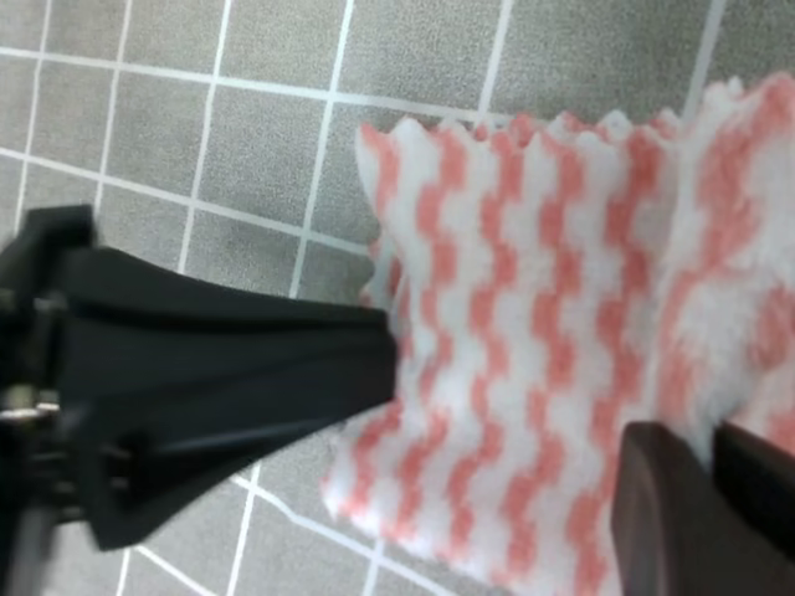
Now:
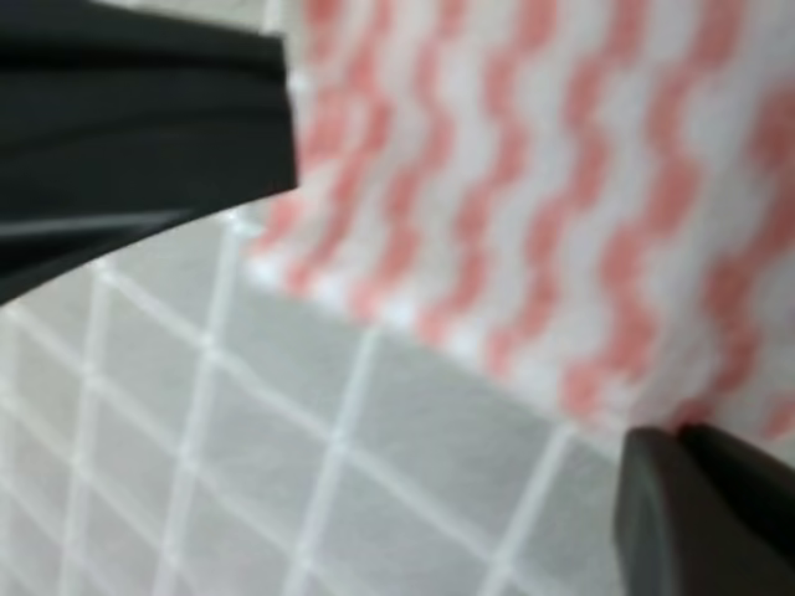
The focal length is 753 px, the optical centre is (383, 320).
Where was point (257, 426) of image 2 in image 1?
out of view
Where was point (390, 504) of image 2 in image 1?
out of view
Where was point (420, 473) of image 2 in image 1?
out of view
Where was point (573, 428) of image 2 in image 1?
out of view
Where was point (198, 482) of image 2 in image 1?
out of view
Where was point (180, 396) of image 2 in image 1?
out of view
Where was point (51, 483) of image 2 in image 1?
out of view
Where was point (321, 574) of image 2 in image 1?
out of view
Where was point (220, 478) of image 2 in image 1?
out of view
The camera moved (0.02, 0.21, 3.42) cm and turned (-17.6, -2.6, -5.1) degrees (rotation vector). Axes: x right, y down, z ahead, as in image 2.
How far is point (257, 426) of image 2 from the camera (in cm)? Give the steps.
In image 1: out of view, so can't triangulate
Depth ≈ 21.4 cm
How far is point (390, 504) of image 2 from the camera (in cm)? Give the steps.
In image 1: out of view, so can't triangulate
Depth ≈ 18.9 cm
